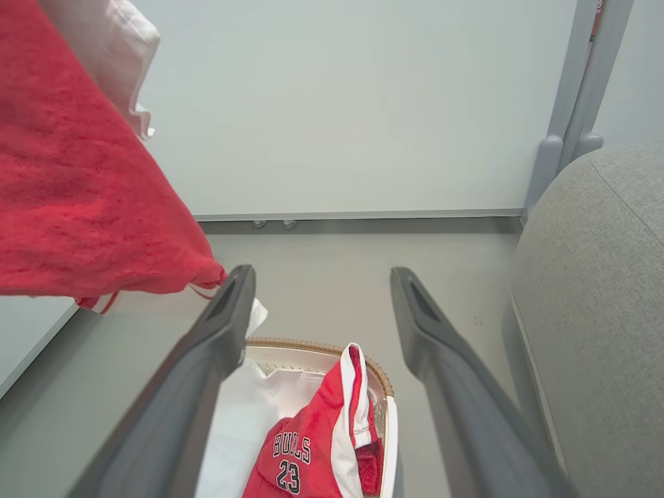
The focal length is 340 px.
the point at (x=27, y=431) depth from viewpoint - 556 millimeters
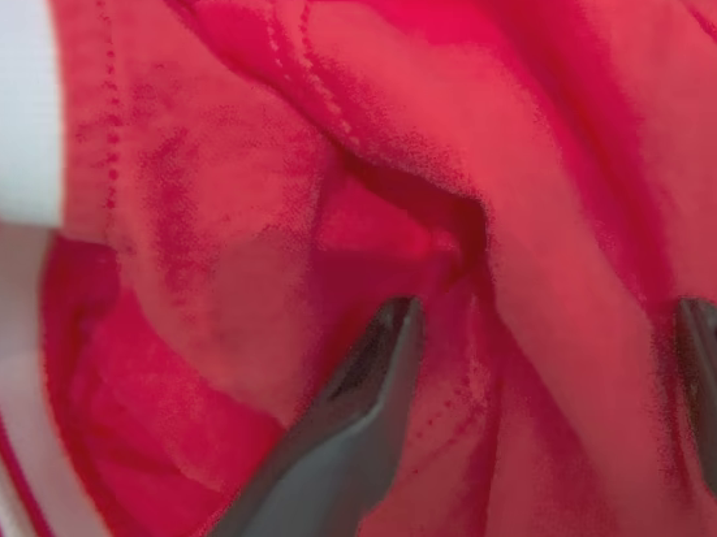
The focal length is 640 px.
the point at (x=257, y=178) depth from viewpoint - 97 millimeters
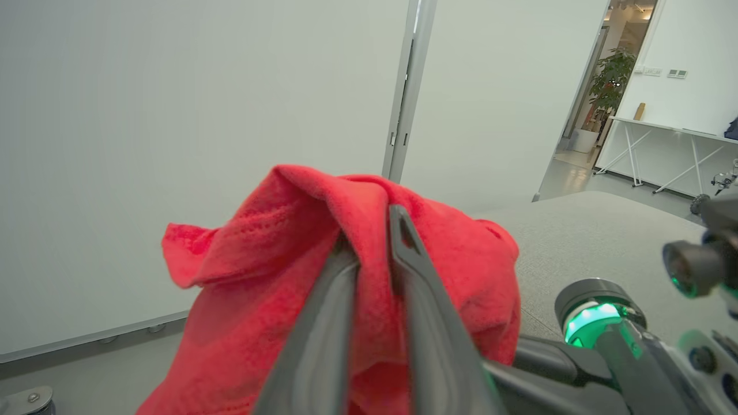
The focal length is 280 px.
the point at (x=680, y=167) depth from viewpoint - 2991 millimeters
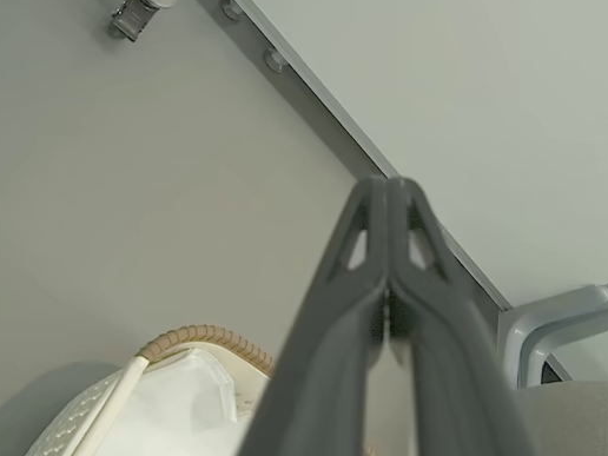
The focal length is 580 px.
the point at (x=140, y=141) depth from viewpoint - 626 millimeters
